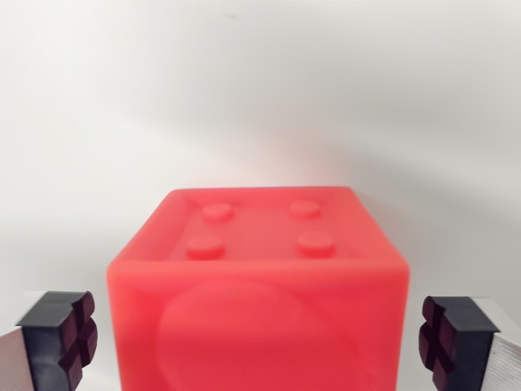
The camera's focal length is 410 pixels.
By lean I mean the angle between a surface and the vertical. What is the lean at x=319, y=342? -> 88 degrees
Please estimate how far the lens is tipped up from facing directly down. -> 17 degrees
